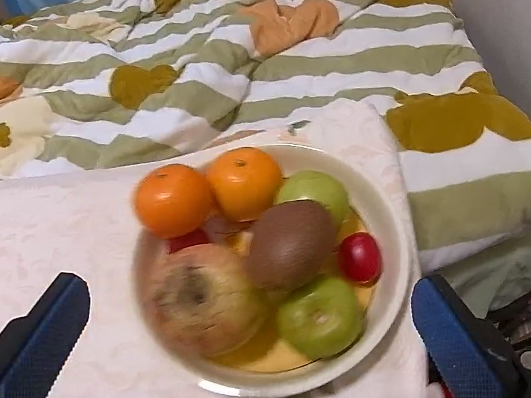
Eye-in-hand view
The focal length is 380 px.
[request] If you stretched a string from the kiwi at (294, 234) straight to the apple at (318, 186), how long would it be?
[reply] 6.0 centimeters
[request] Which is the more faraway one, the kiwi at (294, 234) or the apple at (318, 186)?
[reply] The apple
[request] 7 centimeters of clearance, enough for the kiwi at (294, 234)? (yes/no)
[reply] Yes
